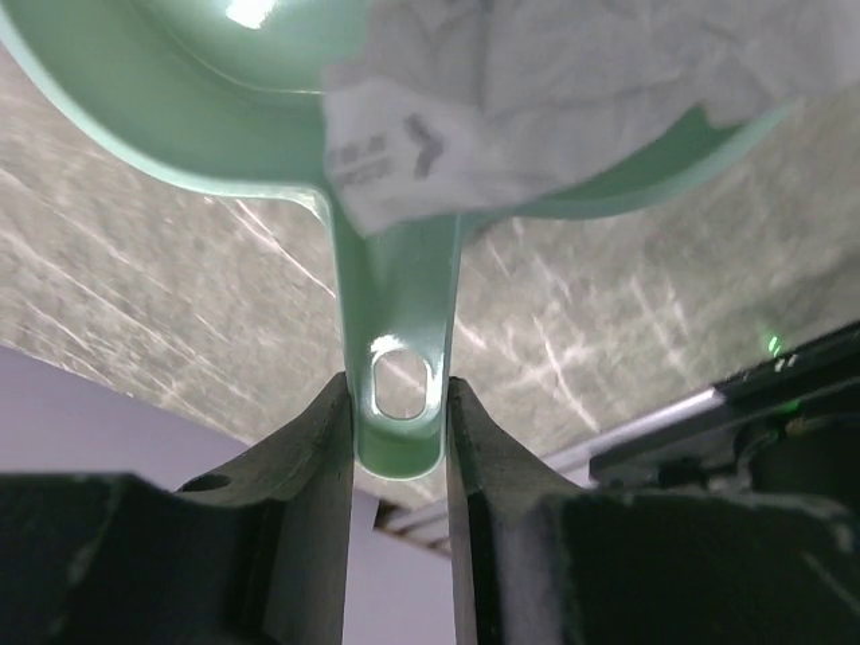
(1) Estimate how far the teal dustpan sits to the left or right of the gripper tips. Tell me briefly.
Solution: 2.0 inches to the left to line up with the teal dustpan.
(2) Does the TCP fall short of the teal dustpan after 3 inches along its heading?
Solution: nope
